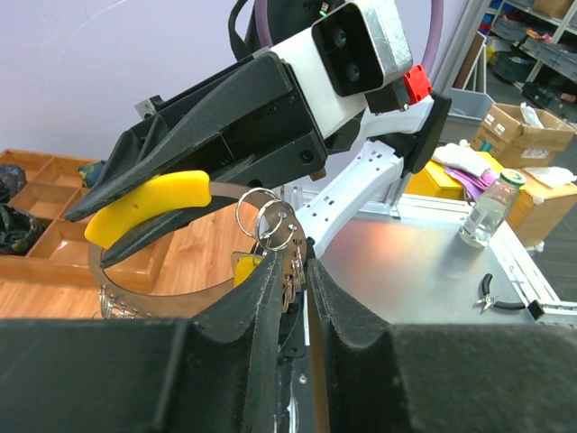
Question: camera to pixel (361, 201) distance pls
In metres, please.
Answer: around 0.505 m

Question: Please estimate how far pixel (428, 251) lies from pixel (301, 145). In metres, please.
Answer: around 0.617 m

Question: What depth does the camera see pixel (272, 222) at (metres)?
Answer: around 0.156 m

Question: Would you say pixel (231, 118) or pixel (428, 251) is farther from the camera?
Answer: pixel (428, 251)

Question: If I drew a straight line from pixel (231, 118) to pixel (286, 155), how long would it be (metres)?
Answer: around 0.034 m

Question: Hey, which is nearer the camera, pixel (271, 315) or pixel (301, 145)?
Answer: pixel (271, 315)

